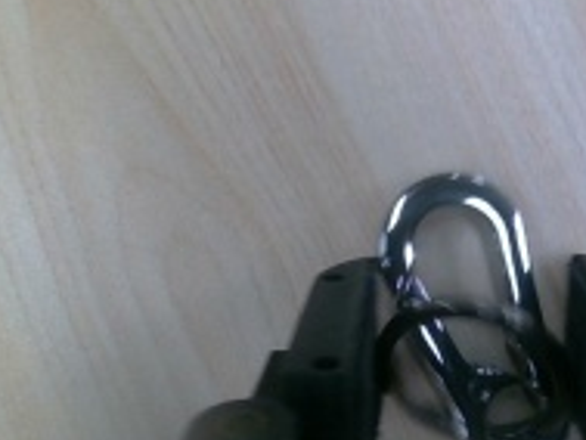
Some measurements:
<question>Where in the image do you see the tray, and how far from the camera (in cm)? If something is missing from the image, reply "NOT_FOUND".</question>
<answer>NOT_FOUND</answer>
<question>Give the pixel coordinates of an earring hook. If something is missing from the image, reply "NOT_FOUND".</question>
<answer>NOT_FOUND</answer>
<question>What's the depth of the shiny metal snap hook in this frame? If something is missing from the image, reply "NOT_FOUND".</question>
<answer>The depth is 10.8 centimeters.</answer>
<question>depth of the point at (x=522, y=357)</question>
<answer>It's roughly 8.8 centimeters from the lens.</answer>
